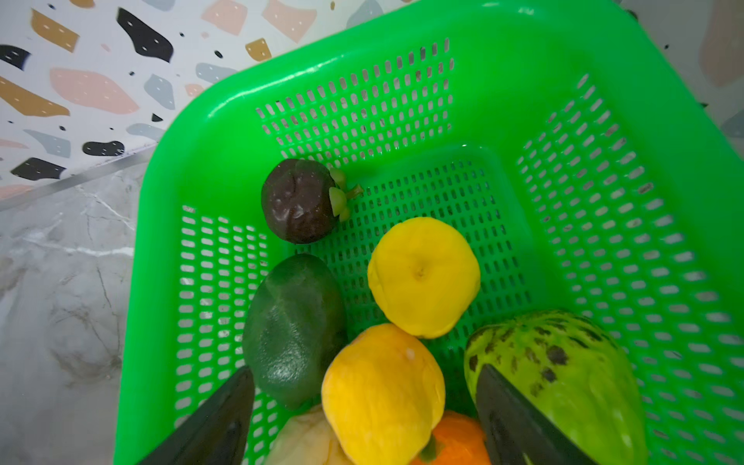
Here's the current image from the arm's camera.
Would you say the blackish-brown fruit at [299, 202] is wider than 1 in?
yes
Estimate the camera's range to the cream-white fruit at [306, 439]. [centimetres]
approximately 13.8 cm
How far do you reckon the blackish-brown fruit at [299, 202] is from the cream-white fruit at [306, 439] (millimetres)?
approximately 128 mm
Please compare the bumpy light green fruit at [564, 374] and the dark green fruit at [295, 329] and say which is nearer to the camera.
the bumpy light green fruit
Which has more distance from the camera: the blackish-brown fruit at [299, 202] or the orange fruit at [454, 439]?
the blackish-brown fruit
